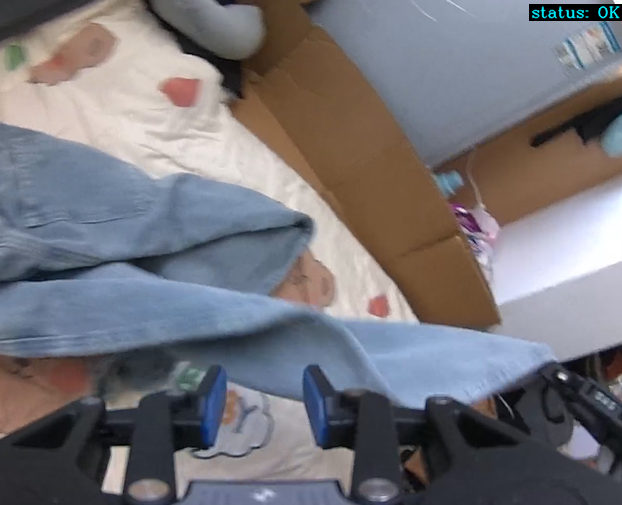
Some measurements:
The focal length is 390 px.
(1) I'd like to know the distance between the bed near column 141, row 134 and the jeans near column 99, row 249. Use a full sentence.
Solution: The real-world distance between the bed near column 141, row 134 and the jeans near column 99, row 249 is approximately 9.3 inches.
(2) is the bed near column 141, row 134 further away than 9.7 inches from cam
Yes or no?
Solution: yes
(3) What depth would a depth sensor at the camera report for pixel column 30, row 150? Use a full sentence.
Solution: The depth of pixel column 30, row 150 is 13.1 inches.
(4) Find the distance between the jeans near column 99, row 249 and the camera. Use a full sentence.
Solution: Judging by eye, the jeans near column 99, row 249 are 13.5 inches from the camera.
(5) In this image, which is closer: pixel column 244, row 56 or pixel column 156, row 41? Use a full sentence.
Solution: Of pixel column 244, row 56 and pixel column 156, row 41, the lower depth value goes to pixel column 156, row 41.
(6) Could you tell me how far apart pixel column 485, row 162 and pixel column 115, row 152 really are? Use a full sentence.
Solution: The Euclidean distance from pixel column 485, row 162 to pixel column 115, row 152 measures 35.0 inches.
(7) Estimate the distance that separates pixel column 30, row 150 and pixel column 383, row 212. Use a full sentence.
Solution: distance from pixel column 30, row 150 to pixel column 383, row 212 is roughly 26.2 inches
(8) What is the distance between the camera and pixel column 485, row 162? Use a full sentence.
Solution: From the viewpoint of this photo, pixel column 485, row 162 is 37.6 inches away.
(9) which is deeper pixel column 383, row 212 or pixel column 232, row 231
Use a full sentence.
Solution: When pixel column 383, row 212 and pixel column 232, row 231 are compared by camera distance, the farther is pixel column 383, row 212.
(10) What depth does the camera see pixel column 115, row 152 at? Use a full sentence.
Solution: The camera sees pixel column 115, row 152 at a depth of 18.3 inches.
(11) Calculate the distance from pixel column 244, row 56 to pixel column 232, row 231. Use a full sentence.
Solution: The distance of pixel column 244, row 56 from pixel column 232, row 231 is about 15.5 inches.
